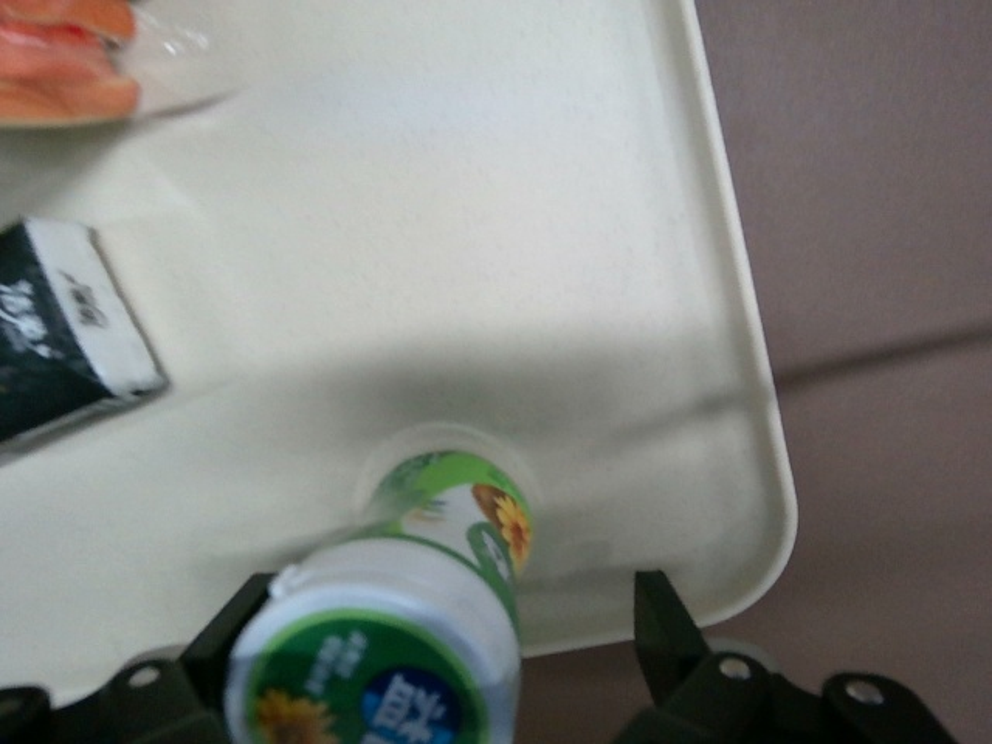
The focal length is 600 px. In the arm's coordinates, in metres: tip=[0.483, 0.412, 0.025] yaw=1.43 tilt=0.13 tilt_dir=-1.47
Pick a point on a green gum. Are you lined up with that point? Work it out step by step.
Green gum: at (388, 636)
Spot straight below the gripper: (485, 526)
Offset right in the image ≈ -0.001 m
Offset up in the image ≈ 0.021 m (measured in the arm's xy plane; from this camera angle, the point appears below the landing spot)
Image right, in the arm's axes = (cos(yaw), sin(yaw)) = (cos(1.43), sin(1.43)) = (0.140, 0.990)
Image up, in the arm's axes = (-sin(yaw), cos(yaw)) = (-0.990, 0.140)
Move = offset right × image right + offset up × image up = -0.001 × (0.140, 0.990) + 0.021 × (-0.990, 0.140) = (-0.021, 0.002) m
Goal = tip + move = (0.483, 0.412) + (-0.021, 0.002) = (0.462, 0.414) m
Length of the move = √((-0.021)² + 0.002²) = 0.021 m
Lined up (within 0.02 m)? 0.021 ≥ 0.02, so no
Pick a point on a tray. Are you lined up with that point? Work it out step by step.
Tray: at (465, 233)
Spot straight below the gripper: (485, 526)
Offset right in the image ≈ -0.004 m
Offset up in the image ≈ 0.090 m
Image right, in the arm's axes = (cos(yaw), sin(yaw)) = (cos(1.43), sin(1.43)) = (0.140, 0.990)
Image up, in the arm's axes = (-sin(yaw), cos(yaw)) = (-0.990, 0.140)
Move = offset right × image right + offset up × image up = -0.004 × (0.140, 0.990) + 0.090 × (-0.990, 0.140) = (-0.090, 0.009) m
Goal = tip + move = (0.483, 0.412) + (-0.090, 0.009) = (0.393, 0.421) m
Length of the move = √((-0.090)² + 0.009²) = 0.090 m
Lined up (within 0.02 m)? 0.090 ≥ 0.02, so no
